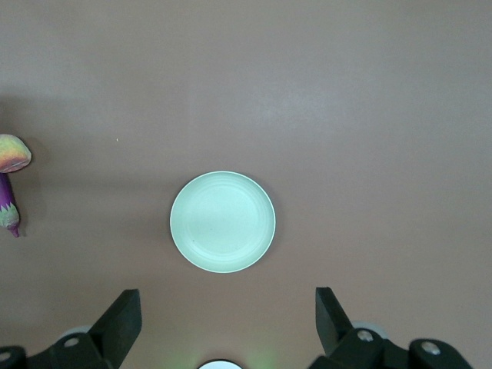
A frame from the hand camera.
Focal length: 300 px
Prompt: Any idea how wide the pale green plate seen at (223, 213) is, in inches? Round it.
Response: Something like 9 in.

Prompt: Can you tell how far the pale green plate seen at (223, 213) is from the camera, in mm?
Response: It's 647 mm away.

